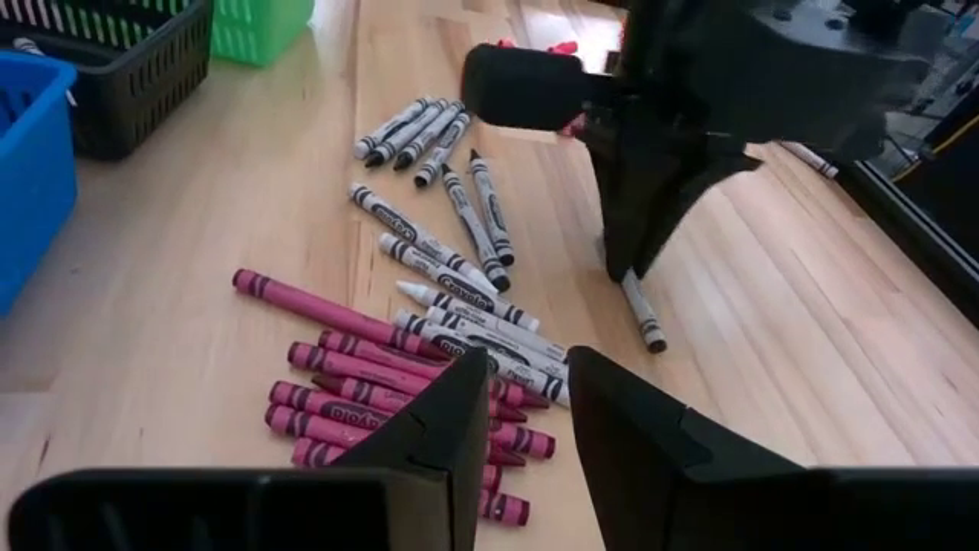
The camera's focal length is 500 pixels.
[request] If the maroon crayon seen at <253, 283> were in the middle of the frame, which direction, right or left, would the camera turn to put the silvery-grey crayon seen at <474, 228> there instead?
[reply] Right.
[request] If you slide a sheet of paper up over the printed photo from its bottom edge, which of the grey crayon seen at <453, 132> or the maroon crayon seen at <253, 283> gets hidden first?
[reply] The maroon crayon.
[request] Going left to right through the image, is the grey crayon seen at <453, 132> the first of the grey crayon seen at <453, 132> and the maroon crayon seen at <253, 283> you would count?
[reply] No.
